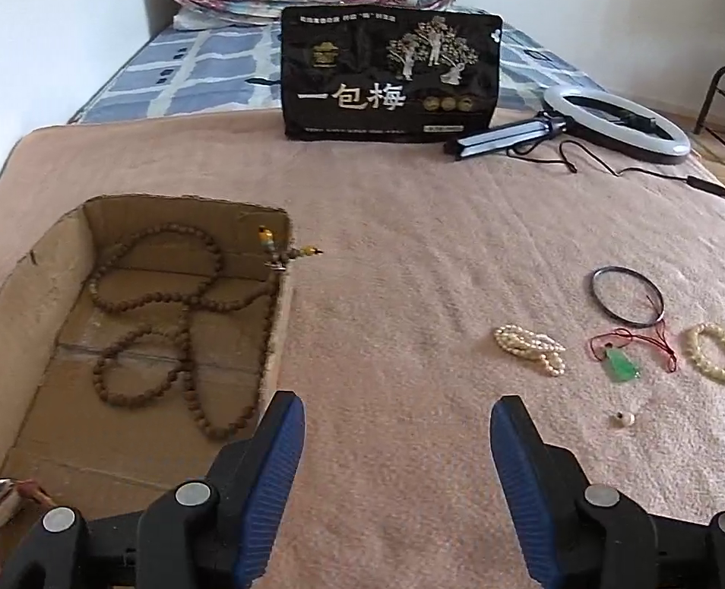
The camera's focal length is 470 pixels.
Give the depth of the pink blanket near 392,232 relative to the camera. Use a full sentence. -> In this image, the depth of the pink blanket near 392,232 is roughly 383 mm.
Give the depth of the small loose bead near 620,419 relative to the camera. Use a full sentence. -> In this image, the depth of the small loose bead near 620,419 is roughly 260 mm.
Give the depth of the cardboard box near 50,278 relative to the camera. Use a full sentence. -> In this image, the depth of the cardboard box near 50,278 is roughly 265 mm.
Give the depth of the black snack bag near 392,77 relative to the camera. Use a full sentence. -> In this image, the depth of the black snack bag near 392,77 is roughly 456 mm.
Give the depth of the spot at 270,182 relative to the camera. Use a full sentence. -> In this image, the depth of the spot at 270,182 is roughly 429 mm.
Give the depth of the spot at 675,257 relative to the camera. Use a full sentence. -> In this image, the depth of the spot at 675,257 is roughly 389 mm.
